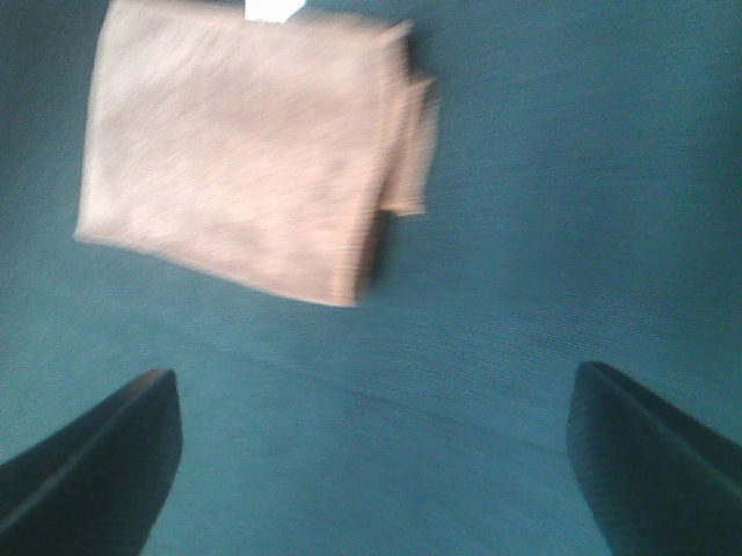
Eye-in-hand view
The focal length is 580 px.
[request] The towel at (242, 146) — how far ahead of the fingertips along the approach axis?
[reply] About 8.2 inches
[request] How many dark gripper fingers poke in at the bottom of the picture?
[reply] Two
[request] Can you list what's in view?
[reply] Folded pinkish cloth, dark teal surface, two dark gripper fingers, small white patch at top
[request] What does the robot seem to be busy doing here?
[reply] Folding or handling a cloth
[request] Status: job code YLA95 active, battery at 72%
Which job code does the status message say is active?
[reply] YLA95
